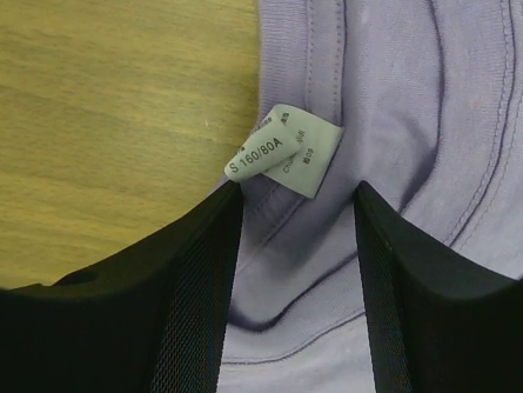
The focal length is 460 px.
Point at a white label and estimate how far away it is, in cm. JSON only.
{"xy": [270, 145], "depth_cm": 14.3}
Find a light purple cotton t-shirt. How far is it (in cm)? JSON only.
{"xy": [474, 5], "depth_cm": 13.2}
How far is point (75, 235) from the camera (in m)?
0.162
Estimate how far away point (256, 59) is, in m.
0.140
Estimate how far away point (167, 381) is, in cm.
7.3
